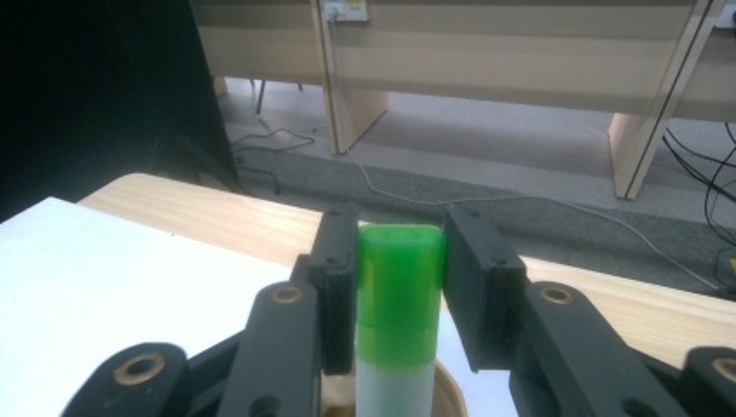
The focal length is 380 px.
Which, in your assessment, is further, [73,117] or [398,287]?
[73,117]

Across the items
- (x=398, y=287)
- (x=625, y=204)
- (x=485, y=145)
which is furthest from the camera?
(x=485, y=145)

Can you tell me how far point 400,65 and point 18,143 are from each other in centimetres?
117.1

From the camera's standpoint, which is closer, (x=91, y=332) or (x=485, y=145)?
(x=91, y=332)

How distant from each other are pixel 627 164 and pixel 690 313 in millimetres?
1302

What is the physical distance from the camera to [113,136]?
3.792 feet

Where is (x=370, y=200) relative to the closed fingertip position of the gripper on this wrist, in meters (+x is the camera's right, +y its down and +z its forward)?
(0.004, -0.037, 1.401)

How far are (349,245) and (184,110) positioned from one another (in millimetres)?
1355

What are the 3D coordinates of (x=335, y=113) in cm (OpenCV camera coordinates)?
(-13.7, -41.1, 164.7)

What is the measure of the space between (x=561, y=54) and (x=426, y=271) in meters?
1.380

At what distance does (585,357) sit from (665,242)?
153.7 centimetres

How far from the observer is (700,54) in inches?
43.21

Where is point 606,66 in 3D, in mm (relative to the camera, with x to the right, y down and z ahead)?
(760, -449, 1189)

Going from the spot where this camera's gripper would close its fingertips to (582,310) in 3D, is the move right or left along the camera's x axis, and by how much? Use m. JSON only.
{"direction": "right", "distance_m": 0.029}

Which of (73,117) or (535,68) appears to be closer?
(73,117)

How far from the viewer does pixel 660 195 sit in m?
1.432

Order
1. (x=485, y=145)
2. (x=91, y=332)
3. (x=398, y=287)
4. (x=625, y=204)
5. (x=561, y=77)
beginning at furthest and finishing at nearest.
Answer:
(x=485, y=145), (x=625, y=204), (x=561, y=77), (x=91, y=332), (x=398, y=287)

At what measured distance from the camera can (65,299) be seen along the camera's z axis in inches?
12.08

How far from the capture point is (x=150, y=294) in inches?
12.06

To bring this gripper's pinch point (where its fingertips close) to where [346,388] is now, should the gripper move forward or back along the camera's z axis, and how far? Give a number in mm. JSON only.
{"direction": "forward", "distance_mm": 35}

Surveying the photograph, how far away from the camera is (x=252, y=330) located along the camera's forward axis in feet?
0.198

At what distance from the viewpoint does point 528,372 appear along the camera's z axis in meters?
0.069

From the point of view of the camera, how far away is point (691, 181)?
1492mm

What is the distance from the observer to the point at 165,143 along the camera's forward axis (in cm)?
132.7

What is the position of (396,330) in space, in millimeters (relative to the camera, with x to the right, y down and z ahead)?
(7, 30, 93)

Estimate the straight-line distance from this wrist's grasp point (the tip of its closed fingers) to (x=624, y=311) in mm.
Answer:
265

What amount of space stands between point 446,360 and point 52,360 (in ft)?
0.897
